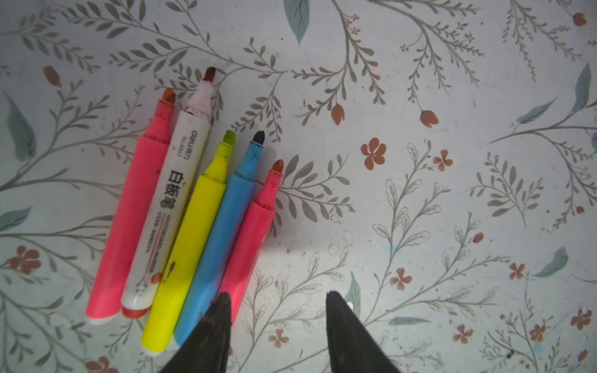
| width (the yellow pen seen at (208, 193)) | 1.4 cm. |
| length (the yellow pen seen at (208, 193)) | 11.9 cm. |
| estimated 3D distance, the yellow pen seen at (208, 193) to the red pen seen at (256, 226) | 3.0 cm. |
